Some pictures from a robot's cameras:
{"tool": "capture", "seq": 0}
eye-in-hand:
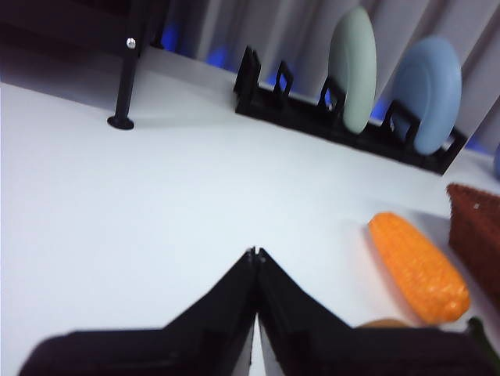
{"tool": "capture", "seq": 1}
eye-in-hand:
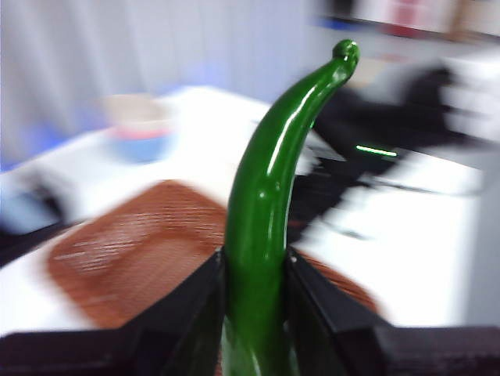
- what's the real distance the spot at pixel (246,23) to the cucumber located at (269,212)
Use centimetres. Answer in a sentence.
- The Euclidean distance from the spot at pixel (246,23) to the cucumber located at (269,212) measures 121.1 cm.
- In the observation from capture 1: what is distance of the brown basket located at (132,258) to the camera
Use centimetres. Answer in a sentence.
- Looking through the camera, the brown basket located at (132,258) is about 50.9 cm away.
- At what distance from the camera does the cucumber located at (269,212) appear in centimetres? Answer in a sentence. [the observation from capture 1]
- Looking through the camera, the cucumber located at (269,212) is about 11.6 cm away.
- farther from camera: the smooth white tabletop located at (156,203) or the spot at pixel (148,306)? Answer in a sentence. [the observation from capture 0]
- As for the smooth white tabletop located at (156,203) and the spot at pixel (148,306), the farther away is the smooth white tabletop located at (156,203).
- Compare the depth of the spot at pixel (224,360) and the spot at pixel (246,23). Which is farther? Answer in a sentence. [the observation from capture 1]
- Of the spot at pixel (224,360) and the spot at pixel (246,23), the more remote from the camera is the spot at pixel (246,23).
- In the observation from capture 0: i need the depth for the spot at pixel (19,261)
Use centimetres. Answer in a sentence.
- The distance from the camera to the spot at pixel (19,261) is 22.8 cm.
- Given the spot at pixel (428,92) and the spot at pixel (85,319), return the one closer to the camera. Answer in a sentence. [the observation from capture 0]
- Between the spot at pixel (85,319) and the spot at pixel (428,92), the nearer to the camera turns out to be the spot at pixel (85,319).
